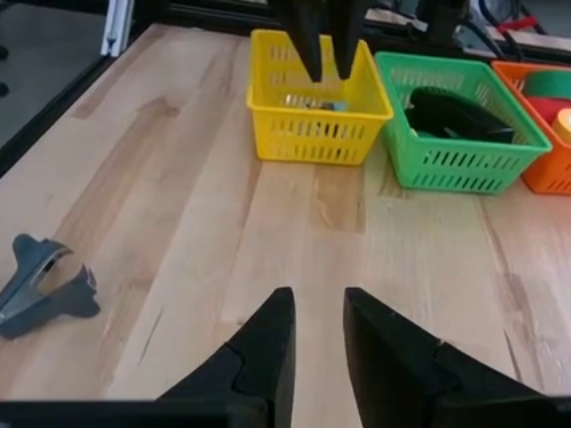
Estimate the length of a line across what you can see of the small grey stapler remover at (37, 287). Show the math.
Real size ≈ 5.1 cm
Edges: (22, 233), (47, 322)
Apparent size = √((47 − 22)² + (322 − 233)²) = 92 px
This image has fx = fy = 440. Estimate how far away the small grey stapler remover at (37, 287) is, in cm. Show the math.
Depth = focal length × real size ÷ apparent size = 440 × 5.1 ÷ 92 = 24.4 cm
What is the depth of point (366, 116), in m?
0.327
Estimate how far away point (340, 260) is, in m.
0.293
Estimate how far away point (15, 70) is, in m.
2.060
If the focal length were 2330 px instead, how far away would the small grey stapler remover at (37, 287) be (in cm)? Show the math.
Depth = focal length × real size ÷ apparent size = 2330 × 5.1 ÷ 92 = 129.2 cm
